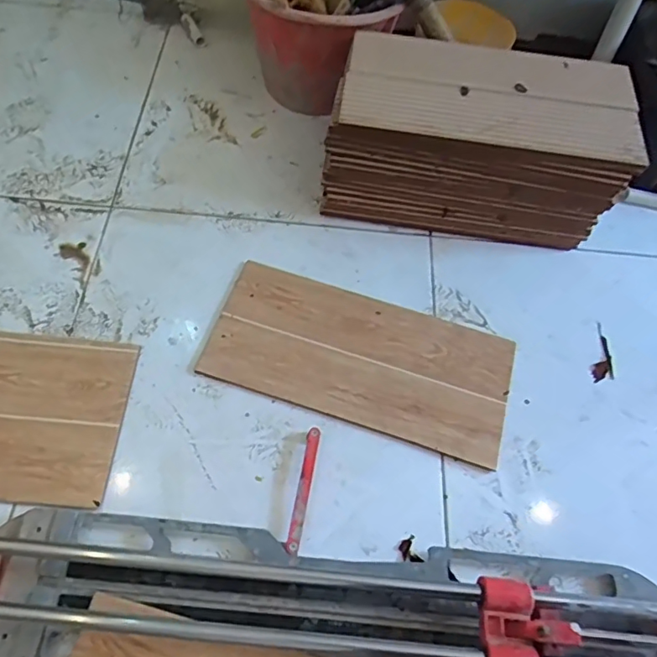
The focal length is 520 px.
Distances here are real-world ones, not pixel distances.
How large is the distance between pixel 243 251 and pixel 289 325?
0.146m

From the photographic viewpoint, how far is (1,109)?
88.7 centimetres

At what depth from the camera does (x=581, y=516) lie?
63.5 cm

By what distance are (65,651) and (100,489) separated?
0.522 feet

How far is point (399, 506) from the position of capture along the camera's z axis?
619mm

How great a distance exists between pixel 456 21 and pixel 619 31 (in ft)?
1.061

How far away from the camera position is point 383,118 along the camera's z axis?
698 millimetres

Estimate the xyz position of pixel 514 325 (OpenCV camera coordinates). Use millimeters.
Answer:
(268, -3, 766)

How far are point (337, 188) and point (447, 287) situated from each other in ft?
0.719

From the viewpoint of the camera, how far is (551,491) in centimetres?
64.9

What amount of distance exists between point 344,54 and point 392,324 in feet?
1.377

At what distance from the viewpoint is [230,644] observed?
495 mm

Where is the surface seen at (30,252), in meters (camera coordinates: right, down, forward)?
(-0.435, -0.111, 0.748)

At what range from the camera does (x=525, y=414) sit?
0.689 m

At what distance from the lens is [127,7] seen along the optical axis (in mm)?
1063

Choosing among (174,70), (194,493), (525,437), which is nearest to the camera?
(194,493)

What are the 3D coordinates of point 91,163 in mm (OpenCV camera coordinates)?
(-389, -270, 846)

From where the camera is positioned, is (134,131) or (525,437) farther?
(134,131)

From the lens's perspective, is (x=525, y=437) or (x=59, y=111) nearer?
(x=525, y=437)

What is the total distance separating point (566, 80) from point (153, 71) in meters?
0.707

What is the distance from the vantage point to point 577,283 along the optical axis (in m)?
0.829

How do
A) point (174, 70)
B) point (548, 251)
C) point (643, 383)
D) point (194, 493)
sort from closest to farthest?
1. point (194, 493)
2. point (643, 383)
3. point (548, 251)
4. point (174, 70)
